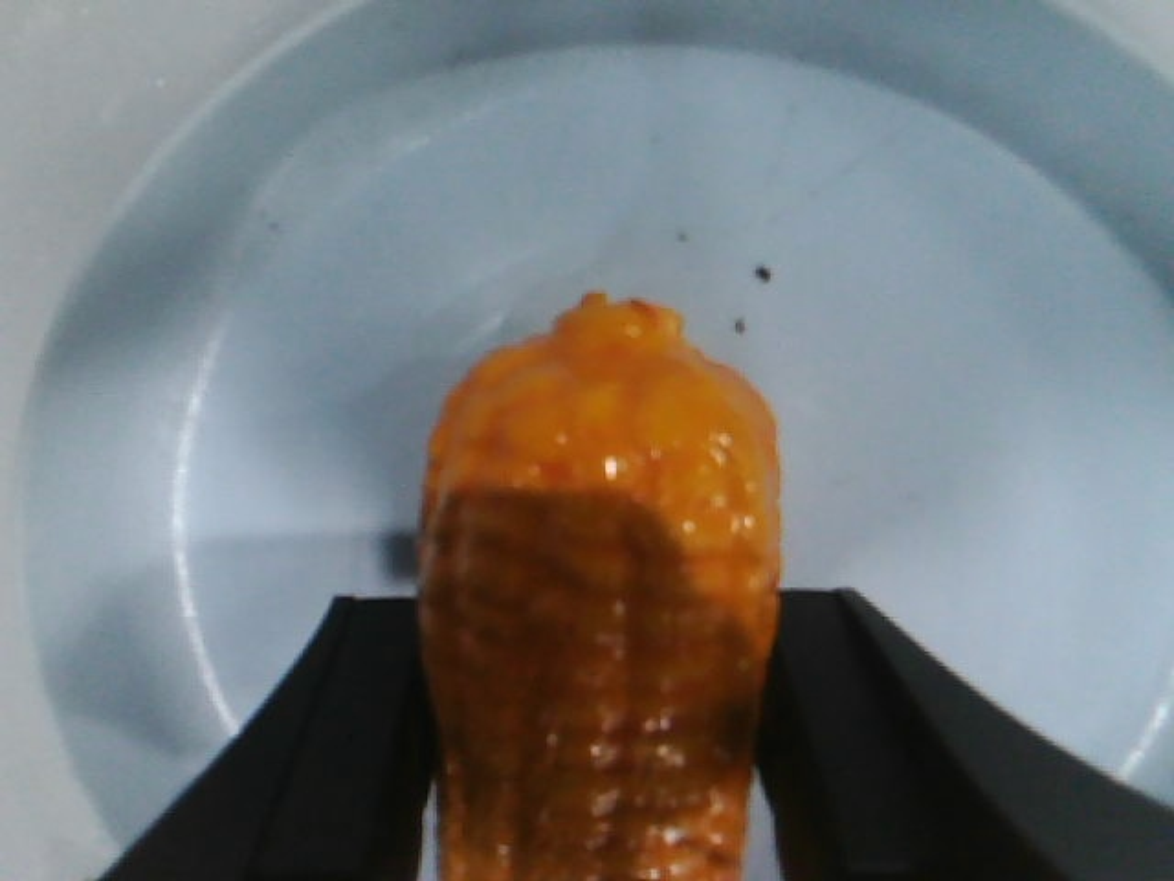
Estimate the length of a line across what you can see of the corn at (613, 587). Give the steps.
Real size ≈ 3.8 cm
Opposite edges: (422, 587), (775, 587)
Size in pixels = 775 - 422 = 353 px
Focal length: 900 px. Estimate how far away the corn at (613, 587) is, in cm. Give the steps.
Depth = focal length × real size / size in pixels = 900 × 3.8 / 353 = 9.7 cm
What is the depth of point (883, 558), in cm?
14.0
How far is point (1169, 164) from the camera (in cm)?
11.4
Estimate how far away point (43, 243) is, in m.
0.13
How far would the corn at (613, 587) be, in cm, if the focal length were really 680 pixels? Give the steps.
Depth = focal length × real size / size in pixels = 680 × 3.8 / 353 = 7.3 cm
